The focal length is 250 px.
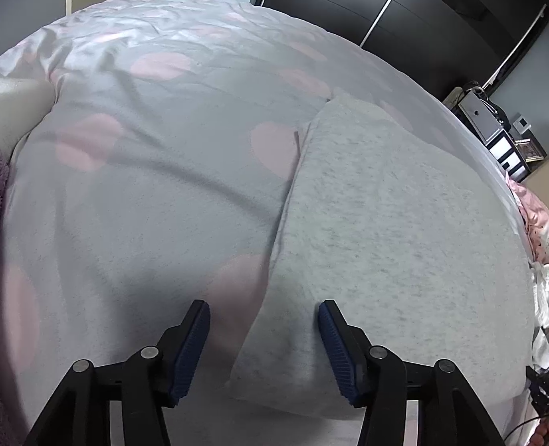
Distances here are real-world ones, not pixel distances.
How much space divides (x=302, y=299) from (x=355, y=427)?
98mm

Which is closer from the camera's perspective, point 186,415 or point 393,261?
point 186,415

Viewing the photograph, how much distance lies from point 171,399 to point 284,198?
145 millimetres

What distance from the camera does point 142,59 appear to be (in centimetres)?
22.0

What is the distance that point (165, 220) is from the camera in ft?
0.46

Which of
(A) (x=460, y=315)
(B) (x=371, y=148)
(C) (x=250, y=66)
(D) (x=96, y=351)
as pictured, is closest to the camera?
(D) (x=96, y=351)

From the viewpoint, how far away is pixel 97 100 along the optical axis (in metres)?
0.17

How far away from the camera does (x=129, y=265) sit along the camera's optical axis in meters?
0.12

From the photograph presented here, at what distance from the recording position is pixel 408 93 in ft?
1.60

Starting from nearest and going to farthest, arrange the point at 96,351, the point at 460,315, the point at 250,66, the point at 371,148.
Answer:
1. the point at 96,351
2. the point at 460,315
3. the point at 371,148
4. the point at 250,66

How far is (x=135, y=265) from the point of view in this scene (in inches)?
4.73

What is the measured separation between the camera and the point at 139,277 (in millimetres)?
118

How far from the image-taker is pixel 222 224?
0.15 metres

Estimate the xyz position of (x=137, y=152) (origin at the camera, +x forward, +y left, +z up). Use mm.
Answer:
(155, 98, 53)

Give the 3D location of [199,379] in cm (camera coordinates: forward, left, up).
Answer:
(10.3, 3.8, -7.9)

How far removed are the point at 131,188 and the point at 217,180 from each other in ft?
0.19

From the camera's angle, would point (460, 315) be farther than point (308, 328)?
Yes

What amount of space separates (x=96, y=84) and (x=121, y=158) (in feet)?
0.44

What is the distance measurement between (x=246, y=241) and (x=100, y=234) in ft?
0.30

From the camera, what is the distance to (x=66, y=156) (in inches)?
5.30

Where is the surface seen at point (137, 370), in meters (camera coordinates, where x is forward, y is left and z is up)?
(0.059, 0.043, -0.046)

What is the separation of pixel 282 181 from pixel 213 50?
23.8 centimetres

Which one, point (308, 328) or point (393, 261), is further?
point (393, 261)
